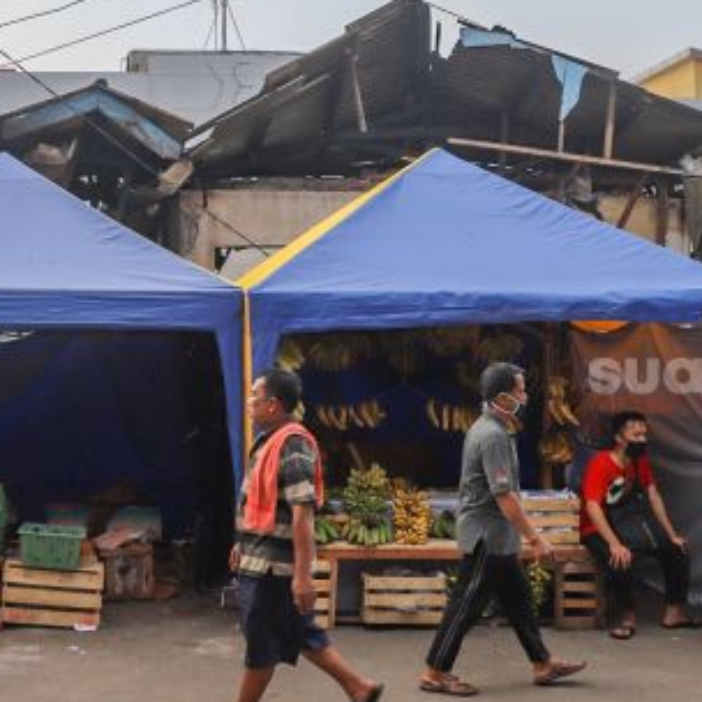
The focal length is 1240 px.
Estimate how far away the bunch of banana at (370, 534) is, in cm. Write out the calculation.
Opposite edges: (348, 531), (393, 535)
True span ~ 31.3 cm
Apparent span = sqrt((393 - 348)**2 + (535 - 531)**2) = 45 px
Depth = focal length * true span / apparent span = 1240 * 31.3 / 45 = 862.5 cm
